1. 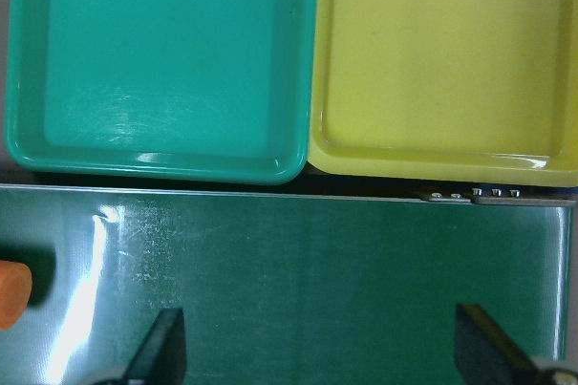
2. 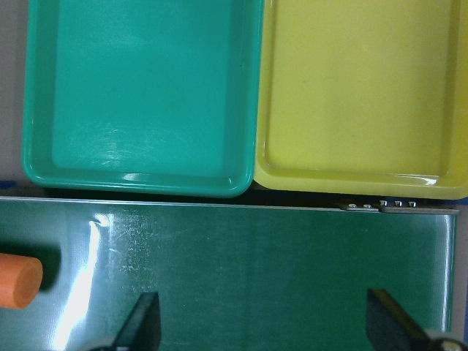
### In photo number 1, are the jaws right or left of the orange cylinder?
right

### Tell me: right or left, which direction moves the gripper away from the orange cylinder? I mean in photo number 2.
right

